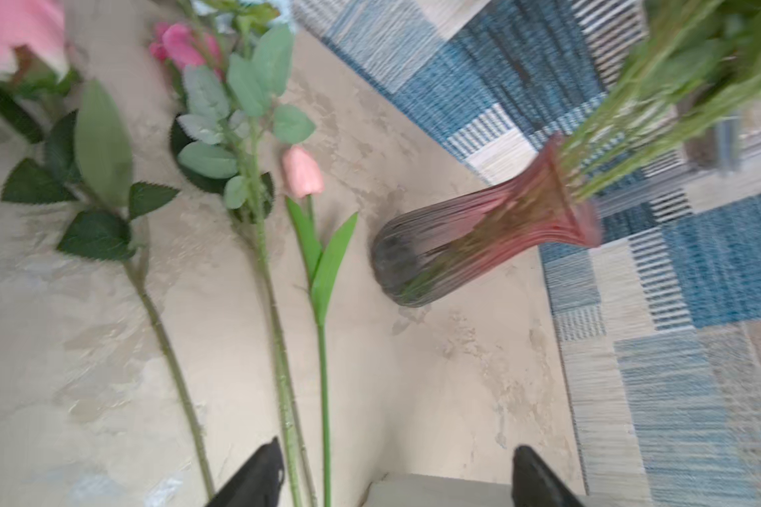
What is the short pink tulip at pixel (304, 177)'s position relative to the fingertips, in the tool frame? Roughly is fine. Left: 9 centimetres; up: 2 centimetres; forward: 26 centimetres.
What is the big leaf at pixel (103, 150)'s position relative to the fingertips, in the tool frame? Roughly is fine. Left: 18 centimetres; up: 6 centimetres; forward: 16 centimetres.
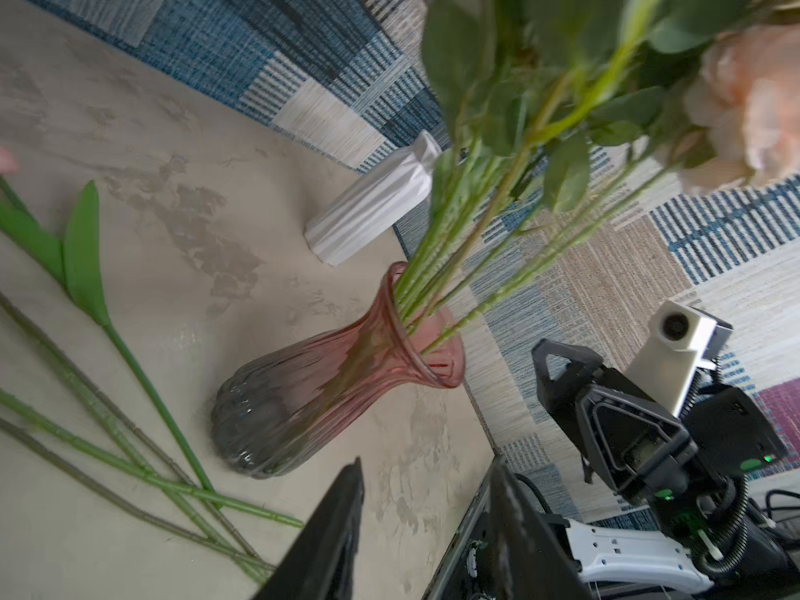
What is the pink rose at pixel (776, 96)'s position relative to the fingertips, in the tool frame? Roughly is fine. Right: 14 centimetres; up: 9 centimetres; forward: 10 centimetres.
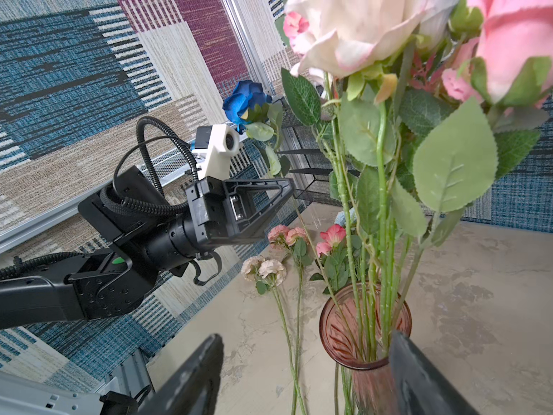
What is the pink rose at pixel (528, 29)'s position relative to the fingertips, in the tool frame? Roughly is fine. Right: 10 centimetres; up: 11 centimetres; forward: 7 centimetres.
